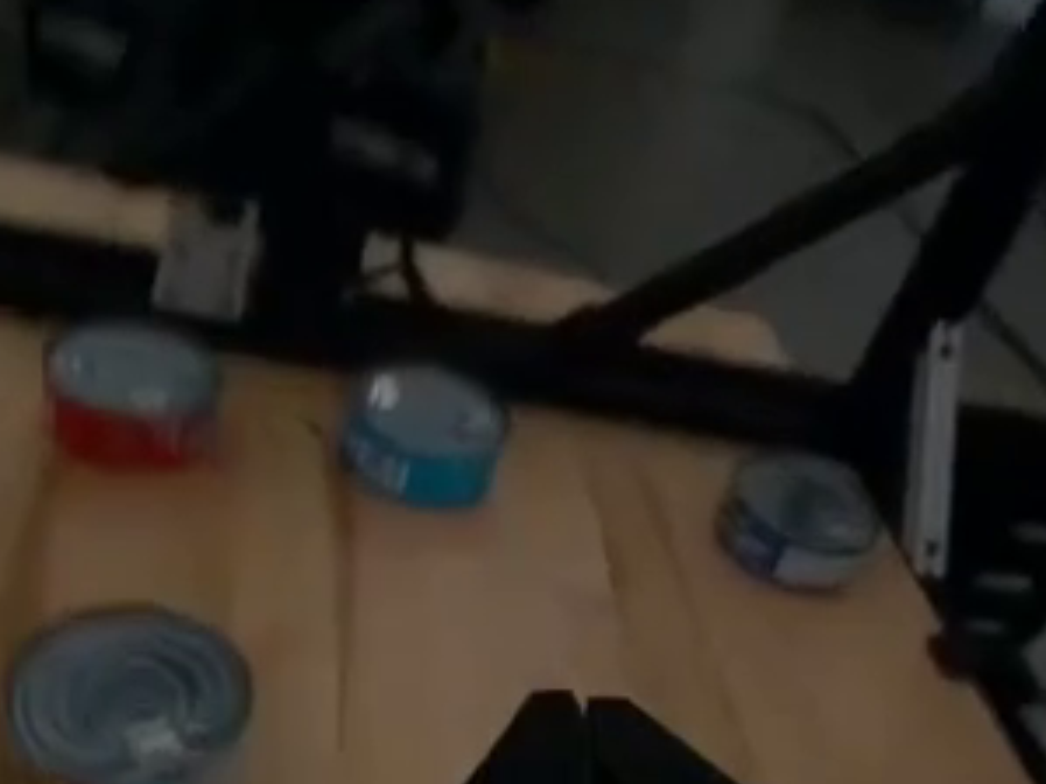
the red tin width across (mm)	77
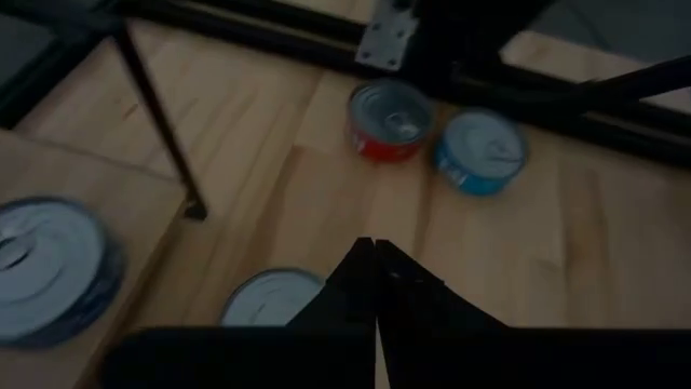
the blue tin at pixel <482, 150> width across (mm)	81
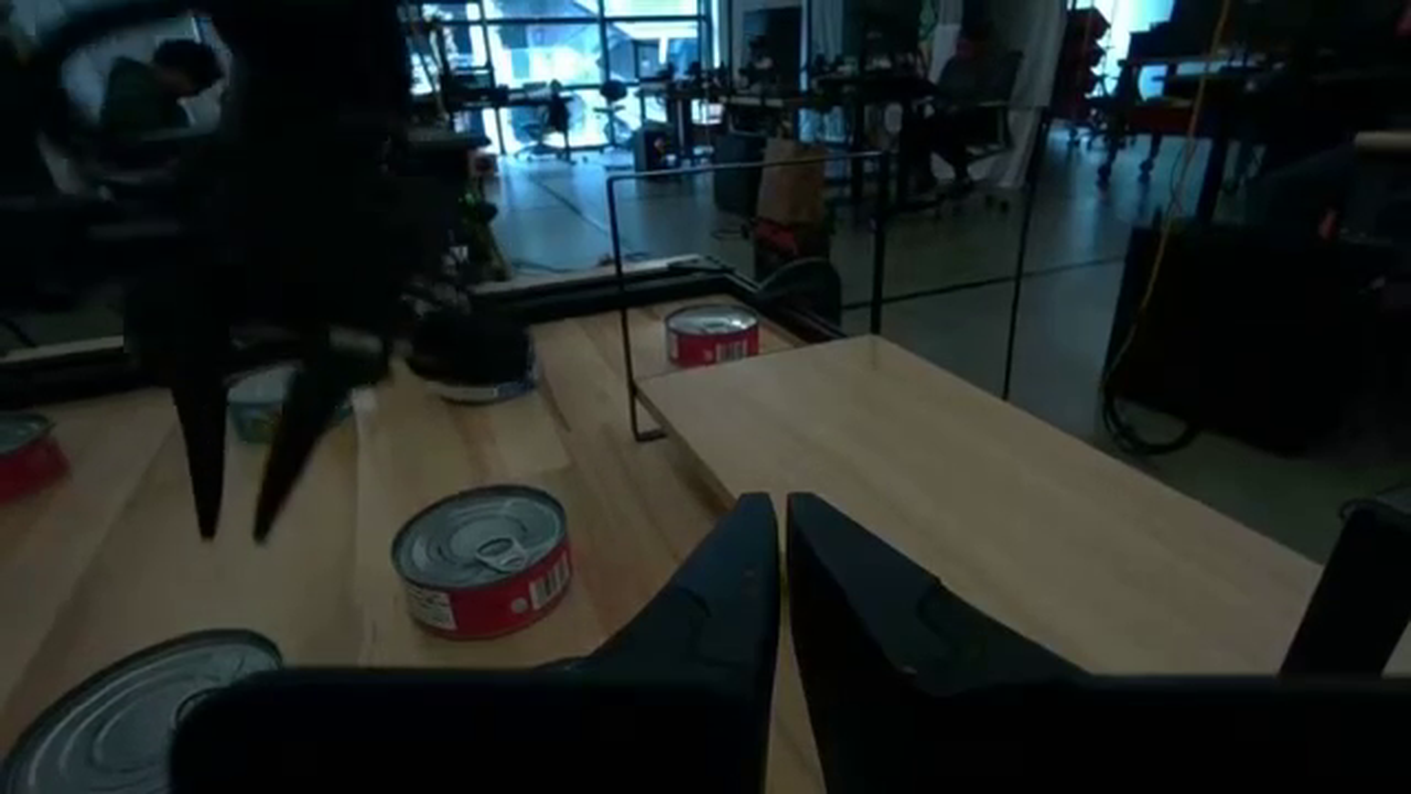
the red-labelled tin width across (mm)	77
